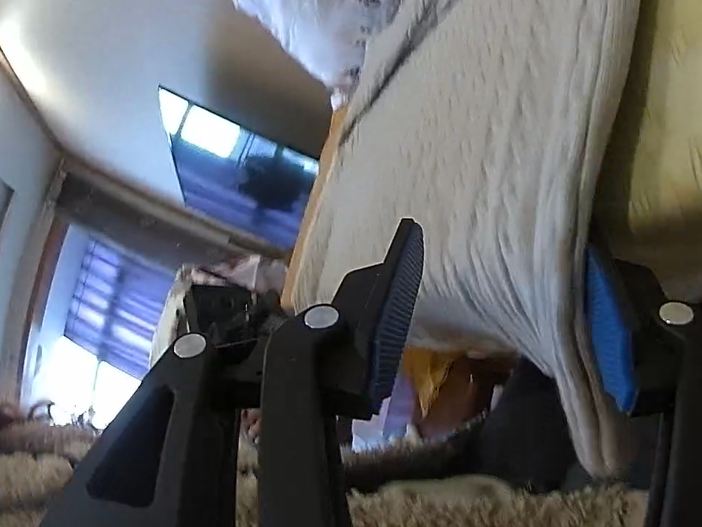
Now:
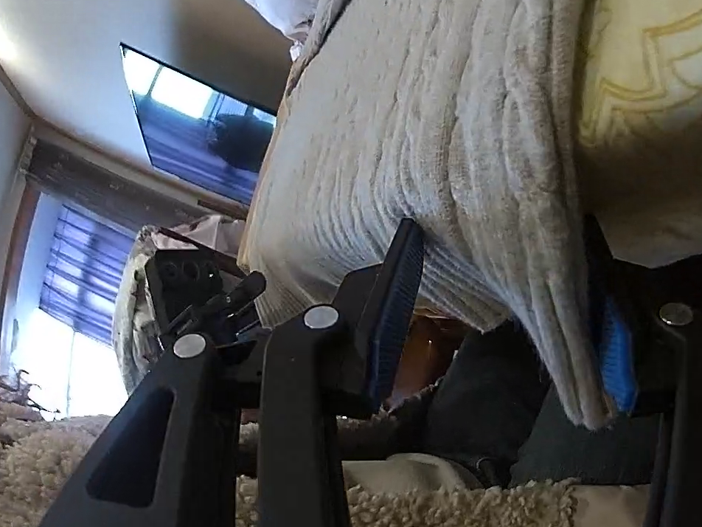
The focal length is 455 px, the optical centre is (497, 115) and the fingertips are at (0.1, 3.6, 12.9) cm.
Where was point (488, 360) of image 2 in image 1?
[536, 395]
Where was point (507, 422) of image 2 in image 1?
[555, 451]
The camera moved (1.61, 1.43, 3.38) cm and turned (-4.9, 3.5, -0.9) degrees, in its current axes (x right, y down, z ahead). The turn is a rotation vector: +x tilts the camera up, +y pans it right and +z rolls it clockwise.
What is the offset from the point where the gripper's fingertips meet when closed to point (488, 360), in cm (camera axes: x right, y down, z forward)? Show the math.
Match in image 1: (536, 395)
Lens distortion: too large to triangulate
Depth by eye: about 33.3 cm
Right of the camera: about -0.7 cm
Down from the camera: about 20.0 cm
From the fingertips = (right, down, depth) - fingertips = (-0.7, 20.0, 33.3) - (0.1, 3.6, 12.9) = (-0.8, 16.4, 20.4) cm
Between the fingers? no
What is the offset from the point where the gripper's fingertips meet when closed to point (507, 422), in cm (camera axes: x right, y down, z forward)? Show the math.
Match in image 1: (555, 451)
Lens distortion: too large to triangulate
Depth by eye: about 28.3 cm
Right of the camera: about 0.8 cm
Down from the camera: about 22.9 cm
From the fingertips = (right, down, depth) - fingertips = (0.8, 22.9, 28.3) - (0.1, 3.6, 12.9) = (0.7, 19.3, 15.4) cm
Between the fingers? no
